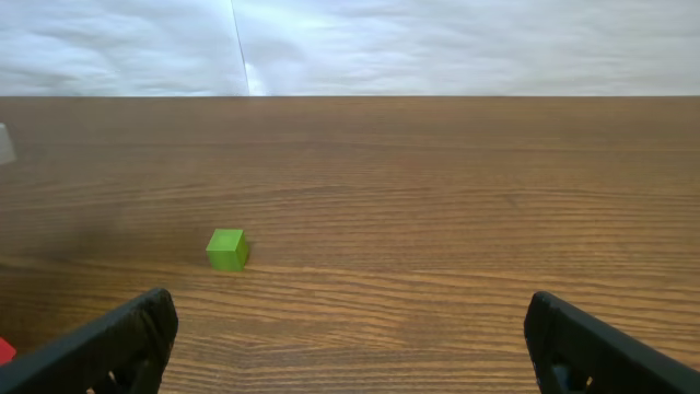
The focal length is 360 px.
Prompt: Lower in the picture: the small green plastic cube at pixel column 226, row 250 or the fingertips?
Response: the fingertips

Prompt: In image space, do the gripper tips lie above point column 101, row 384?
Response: yes

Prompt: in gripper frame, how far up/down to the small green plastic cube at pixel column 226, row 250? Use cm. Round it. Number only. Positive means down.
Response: 11

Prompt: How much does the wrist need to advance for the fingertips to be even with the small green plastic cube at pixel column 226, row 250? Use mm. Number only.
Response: 181

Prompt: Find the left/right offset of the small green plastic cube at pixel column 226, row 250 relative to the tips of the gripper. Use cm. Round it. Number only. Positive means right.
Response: -11

